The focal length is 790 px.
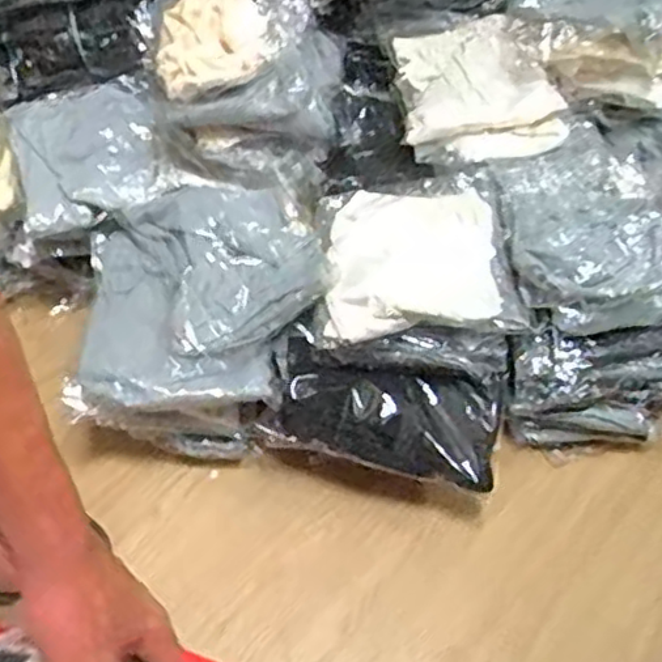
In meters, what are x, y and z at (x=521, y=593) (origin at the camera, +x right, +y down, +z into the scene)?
(0.221, 0.304, 0.923)

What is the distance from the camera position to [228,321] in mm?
912

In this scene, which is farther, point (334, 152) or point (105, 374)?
point (334, 152)

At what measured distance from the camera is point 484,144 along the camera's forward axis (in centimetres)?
100.0

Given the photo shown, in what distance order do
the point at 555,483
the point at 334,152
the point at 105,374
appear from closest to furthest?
1. the point at 105,374
2. the point at 555,483
3. the point at 334,152

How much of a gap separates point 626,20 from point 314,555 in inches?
29.58

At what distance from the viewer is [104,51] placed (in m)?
1.094

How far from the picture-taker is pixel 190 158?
3.368 ft

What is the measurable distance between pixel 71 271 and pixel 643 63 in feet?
2.533

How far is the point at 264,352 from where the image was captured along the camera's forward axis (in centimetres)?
90.1

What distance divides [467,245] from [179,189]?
14.93 inches

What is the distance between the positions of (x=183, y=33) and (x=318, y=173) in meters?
0.239

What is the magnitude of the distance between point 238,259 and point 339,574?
0.386m

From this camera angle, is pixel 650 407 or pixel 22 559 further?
pixel 650 407

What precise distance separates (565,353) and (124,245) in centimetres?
55.4

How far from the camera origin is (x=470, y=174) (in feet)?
3.228

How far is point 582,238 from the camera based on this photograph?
2.808 feet

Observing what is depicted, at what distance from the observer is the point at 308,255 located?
94.2cm

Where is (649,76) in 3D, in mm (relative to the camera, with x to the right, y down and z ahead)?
(404, -323, 986)

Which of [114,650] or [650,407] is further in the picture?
[650,407]

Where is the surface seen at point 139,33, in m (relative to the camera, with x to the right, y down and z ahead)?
(-0.262, -0.408, 1.085)

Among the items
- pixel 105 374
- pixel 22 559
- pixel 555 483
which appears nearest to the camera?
pixel 22 559

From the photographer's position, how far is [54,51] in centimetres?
108.4
